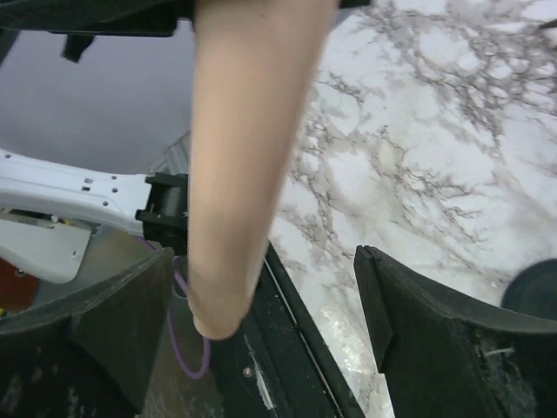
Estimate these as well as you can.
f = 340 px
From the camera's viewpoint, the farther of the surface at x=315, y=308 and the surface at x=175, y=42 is the surface at x=175, y=42.
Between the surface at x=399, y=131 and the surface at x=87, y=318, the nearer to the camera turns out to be the surface at x=87, y=318.
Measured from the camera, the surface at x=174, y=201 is 39.5 cm away.
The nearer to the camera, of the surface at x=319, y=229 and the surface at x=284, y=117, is the surface at x=284, y=117.
